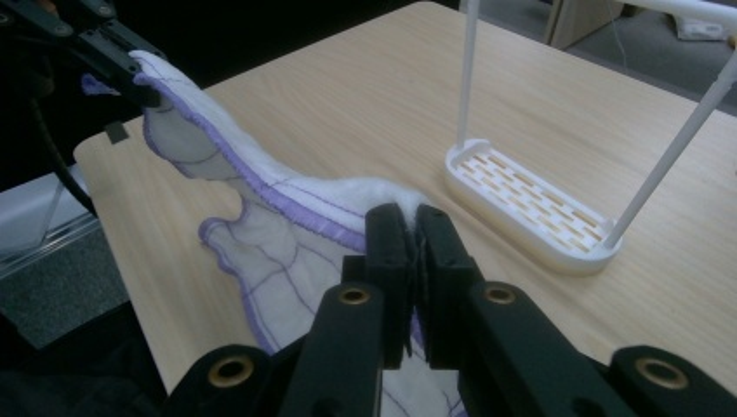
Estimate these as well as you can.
Estimate the distance from the camera to the cloth at pixel x=287, y=204. Use a full sentence.

In this image, the depth of the cloth at pixel x=287, y=204 is roughly 11.9cm.

Estimate the distance from the camera to the point at x=98, y=28. Use a full sentence.

In this image, the depth of the point at x=98, y=28 is roughly 20.0cm.

Estimate the distance from the camera to the rack at pixel x=531, y=204. Use a full sentence.

In this image, the depth of the rack at pixel x=531, y=204 is roughly 33.5cm.

